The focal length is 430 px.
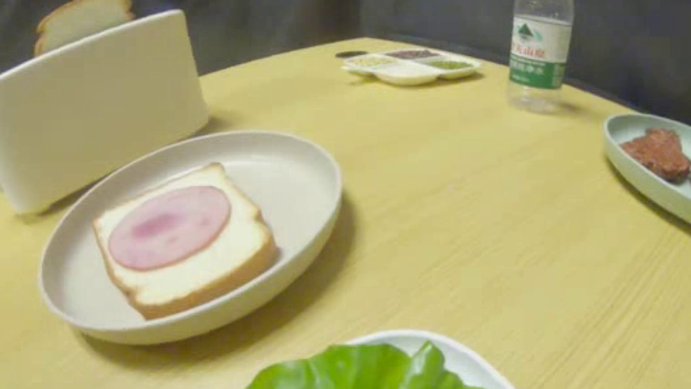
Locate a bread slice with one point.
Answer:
(84, 20)

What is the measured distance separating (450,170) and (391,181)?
0.161ft

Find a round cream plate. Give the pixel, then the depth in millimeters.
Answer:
[293, 174], 315 millimeters

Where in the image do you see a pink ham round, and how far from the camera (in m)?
[186,240], 0.240 m

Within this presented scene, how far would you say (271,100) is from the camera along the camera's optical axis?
0.529 metres

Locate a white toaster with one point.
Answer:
(90, 109)

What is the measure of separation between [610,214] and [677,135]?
0.670ft

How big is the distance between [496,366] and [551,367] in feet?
0.090

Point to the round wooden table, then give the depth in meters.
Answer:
(542, 286), 0.216 meters

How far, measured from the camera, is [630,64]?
1.778 ft

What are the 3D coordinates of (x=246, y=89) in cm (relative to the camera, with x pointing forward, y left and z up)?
(58.6, 14.0, 17.6)

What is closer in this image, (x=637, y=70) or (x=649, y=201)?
(x=649, y=201)

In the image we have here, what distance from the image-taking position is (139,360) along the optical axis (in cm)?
19.6

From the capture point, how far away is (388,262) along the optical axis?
246mm

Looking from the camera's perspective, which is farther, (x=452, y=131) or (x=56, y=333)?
(x=452, y=131)

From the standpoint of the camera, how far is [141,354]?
20.0cm

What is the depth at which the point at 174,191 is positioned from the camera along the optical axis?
0.953 ft

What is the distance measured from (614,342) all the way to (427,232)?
136 millimetres

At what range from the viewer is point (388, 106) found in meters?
0.470

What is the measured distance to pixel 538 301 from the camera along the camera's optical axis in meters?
0.206

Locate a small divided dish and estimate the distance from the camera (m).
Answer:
[411,66], 0.570 m

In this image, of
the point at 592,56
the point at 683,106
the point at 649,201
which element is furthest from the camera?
the point at 592,56

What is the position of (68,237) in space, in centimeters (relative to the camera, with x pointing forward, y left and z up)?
(26.4, 20.0, -1.8)
